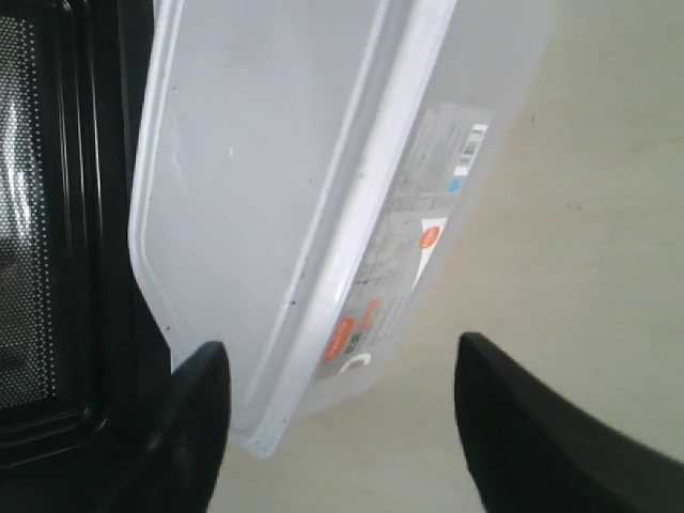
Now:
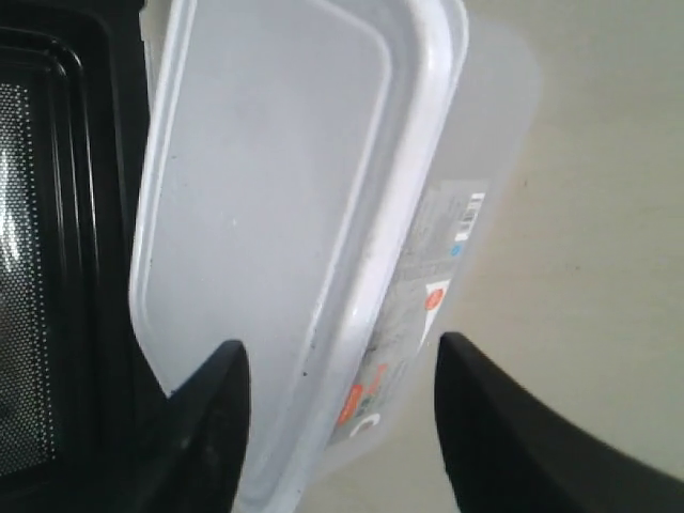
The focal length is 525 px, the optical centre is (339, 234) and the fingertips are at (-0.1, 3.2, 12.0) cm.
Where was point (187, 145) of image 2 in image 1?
[187, 76]
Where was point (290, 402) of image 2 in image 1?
[278, 330]
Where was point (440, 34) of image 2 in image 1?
out of view
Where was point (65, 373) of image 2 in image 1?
[68, 323]
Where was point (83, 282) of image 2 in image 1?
[87, 230]
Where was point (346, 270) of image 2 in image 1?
[338, 196]
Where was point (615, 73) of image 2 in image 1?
out of view
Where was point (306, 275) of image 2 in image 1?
[298, 202]
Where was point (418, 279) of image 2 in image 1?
[413, 211]
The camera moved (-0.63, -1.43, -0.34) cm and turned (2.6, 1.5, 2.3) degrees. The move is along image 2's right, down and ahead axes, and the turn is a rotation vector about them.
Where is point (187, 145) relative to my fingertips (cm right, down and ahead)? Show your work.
Same point in image 1: (187, 76)
Lens distortion: small
Without the rotation = (187, 76) rotated by (-2.6, -1.5, -2.3) degrees = (168, 107)
Disparity in y = 107 - 145 = -38 px
Pixels from centre = 107 - 234 = -127 px
Depth = (focal length * move down - pixels from centre * move ahead) / disparity = (525 * (-1.43) - (-127) * (-0.34)) / (-38) = (-750.75 - 43.18) / (-38) = -793.93 / (-38) = 20.9 cm
Right of the camera = (x - centre x) * depth / focal length = (187 - 339) * 20.9 / 525 = -6.1 cm
Down from the camera = (y - centre y) * depth / focal length = (145 - 234) * 20.9 / 525 = -3.5 cm
Offset = (right, down, depth) - fingertips = (-6.1, -3.5, 20.9) - (-0.1, 3.2, 12.0) = (-6.0, -6.7, 8.9) cm
Is that point where the fingertips would close? no
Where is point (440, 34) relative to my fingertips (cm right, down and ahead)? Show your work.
Same point in image 1: out of view, so can't triangulate
Depth by eye: about 12.2 cm
Right of the camera = (x - centre x) * depth / focal length = (440 - 339) * 12.2 / 525 = 2.3 cm
Down from the camera = (y - centre y) * depth / focal length = (34 - 234) * 12.2 / 525 = -4.6 cm
Offset = (right, down, depth) - fingertips = (2.3, -4.6, 12.2) - (-0.1, 3.2, 12.0) = (2.4, -7.8, 0.2) cm
Is that point where the fingertips would close? no
